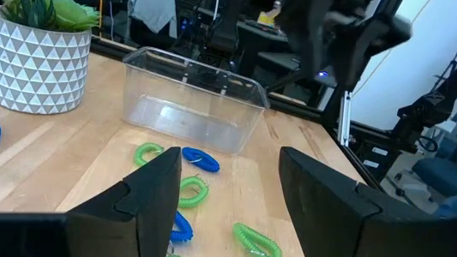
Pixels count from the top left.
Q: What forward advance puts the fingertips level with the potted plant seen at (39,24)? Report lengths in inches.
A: 11.0 in
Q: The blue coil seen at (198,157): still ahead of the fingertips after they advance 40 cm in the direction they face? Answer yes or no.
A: no
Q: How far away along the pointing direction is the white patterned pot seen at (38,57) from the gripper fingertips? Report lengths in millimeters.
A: 271 mm
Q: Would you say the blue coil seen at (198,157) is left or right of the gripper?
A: left
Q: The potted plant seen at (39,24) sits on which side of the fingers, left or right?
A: left
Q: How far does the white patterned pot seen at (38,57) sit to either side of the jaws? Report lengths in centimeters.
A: 23.6 cm to the left
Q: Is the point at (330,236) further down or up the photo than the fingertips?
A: down
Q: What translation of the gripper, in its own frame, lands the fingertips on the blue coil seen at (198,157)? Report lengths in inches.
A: 1.0 in to the left / 6.0 in down / 10.8 in forward
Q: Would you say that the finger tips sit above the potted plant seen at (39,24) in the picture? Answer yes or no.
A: no
